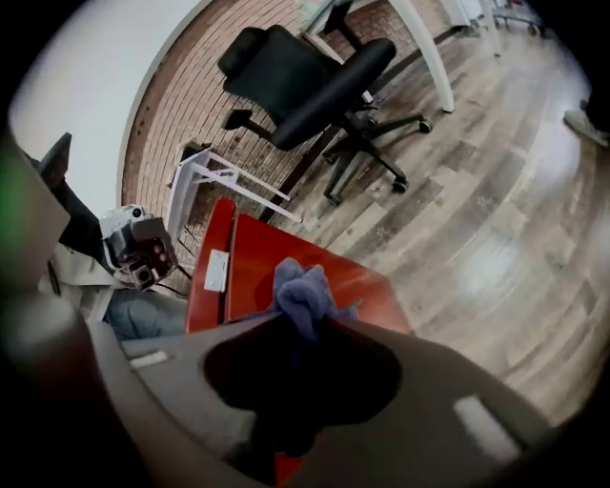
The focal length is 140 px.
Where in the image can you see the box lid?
(256, 267)

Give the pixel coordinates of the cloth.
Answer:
(303, 295)

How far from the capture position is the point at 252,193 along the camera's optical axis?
2.498ft

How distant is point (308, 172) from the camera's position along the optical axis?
1.15 metres

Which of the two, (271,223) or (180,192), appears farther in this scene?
(271,223)

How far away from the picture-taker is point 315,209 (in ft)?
3.04

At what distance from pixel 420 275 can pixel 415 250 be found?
0.301 ft

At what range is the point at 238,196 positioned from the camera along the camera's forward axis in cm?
119.2

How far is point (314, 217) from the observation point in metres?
0.91

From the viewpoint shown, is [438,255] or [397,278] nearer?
[438,255]

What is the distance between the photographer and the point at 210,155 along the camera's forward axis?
30.78 inches

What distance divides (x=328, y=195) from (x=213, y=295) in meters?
0.75

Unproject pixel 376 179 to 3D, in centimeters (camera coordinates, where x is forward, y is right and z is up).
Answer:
(63.3, 35.0, 31.6)

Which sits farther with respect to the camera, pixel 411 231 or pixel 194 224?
pixel 194 224

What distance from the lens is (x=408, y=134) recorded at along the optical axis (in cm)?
54.2

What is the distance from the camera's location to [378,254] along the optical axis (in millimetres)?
534

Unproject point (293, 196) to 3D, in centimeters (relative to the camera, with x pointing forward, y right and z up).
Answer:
(121.6, -11.2, 40.9)

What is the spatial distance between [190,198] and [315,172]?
937 mm

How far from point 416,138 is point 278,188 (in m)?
1.09
